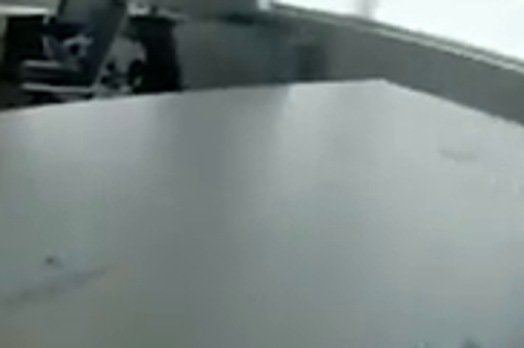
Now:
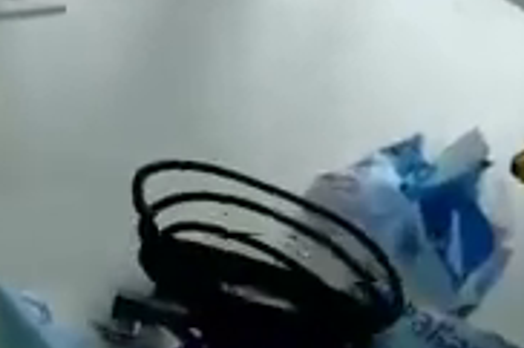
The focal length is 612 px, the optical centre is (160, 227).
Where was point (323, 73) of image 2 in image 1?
[336, 303]
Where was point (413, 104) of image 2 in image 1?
[417, 314]
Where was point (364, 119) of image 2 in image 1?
[375, 346]
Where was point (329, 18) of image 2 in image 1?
[335, 233]
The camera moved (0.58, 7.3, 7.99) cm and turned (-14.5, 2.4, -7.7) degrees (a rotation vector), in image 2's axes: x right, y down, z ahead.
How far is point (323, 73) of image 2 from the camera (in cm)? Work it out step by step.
Same point in image 1: (336, 303)
Lens distortion: too large to triangulate
Estimated depth ≈ 45.2 cm
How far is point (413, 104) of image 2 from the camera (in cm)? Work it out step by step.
Same point in image 1: (417, 314)
Lens distortion: too large to triangulate
Estimated depth ≈ 44.8 cm
